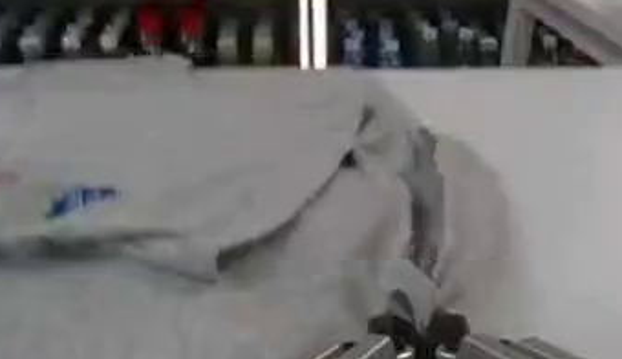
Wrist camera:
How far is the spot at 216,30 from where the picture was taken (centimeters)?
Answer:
131.0
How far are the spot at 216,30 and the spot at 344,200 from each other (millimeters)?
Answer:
1071
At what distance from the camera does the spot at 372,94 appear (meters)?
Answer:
0.435
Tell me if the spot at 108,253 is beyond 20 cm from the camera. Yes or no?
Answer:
Yes.
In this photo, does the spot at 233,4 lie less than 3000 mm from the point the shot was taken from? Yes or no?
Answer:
Yes.
